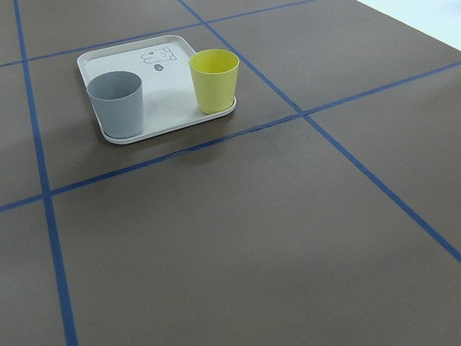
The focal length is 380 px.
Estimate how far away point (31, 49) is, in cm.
81.2
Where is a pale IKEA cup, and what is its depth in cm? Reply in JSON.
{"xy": [213, 91], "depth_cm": 57.6}
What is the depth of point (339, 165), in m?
0.522
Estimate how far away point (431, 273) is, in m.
0.398
